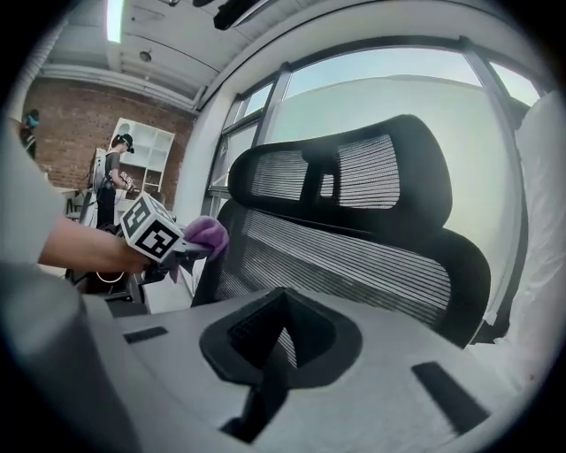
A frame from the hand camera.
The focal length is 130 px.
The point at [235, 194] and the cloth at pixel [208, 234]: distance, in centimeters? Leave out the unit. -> 11.6
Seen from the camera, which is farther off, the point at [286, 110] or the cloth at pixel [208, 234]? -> point at [286, 110]
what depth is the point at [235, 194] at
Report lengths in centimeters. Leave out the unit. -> 29.5
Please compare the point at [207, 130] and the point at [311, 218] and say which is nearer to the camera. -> point at [311, 218]
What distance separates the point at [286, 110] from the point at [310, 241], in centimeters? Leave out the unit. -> 123.2
